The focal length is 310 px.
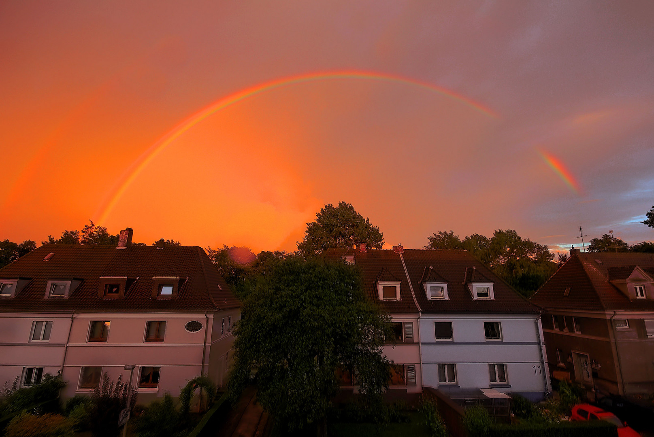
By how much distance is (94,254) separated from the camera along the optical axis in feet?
90.5

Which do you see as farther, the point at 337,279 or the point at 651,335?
the point at 651,335

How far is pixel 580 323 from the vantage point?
26.2 metres

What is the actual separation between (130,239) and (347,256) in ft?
67.8

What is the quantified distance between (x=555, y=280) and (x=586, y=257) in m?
3.50

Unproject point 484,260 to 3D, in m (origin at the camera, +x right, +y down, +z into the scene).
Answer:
(24.39, 6.47, 47.72)

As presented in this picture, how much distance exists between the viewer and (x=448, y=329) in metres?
24.4

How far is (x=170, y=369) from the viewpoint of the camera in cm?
2172

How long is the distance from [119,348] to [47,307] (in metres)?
6.37

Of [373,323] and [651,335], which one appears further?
[651,335]

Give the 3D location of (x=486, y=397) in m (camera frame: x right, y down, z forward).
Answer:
(10.80, 12.19, 20.97)

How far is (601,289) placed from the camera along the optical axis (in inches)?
1030

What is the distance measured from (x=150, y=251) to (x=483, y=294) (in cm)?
2959

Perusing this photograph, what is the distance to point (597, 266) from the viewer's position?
1150 inches

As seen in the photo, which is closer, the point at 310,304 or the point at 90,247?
the point at 310,304

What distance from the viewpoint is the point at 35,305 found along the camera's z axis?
2273cm

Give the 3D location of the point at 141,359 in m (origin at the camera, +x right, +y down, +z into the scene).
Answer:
(-13.08, 9.95, 21.78)

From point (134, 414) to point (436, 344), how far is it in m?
21.5

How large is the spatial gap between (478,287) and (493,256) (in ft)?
84.6

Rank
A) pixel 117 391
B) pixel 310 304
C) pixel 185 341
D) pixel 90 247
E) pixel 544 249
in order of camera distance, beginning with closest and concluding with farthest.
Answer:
1. pixel 310 304
2. pixel 117 391
3. pixel 185 341
4. pixel 90 247
5. pixel 544 249

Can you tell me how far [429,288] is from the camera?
25922mm

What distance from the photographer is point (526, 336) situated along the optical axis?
24297 mm

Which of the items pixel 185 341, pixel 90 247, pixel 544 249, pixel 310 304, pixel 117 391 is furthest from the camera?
pixel 544 249
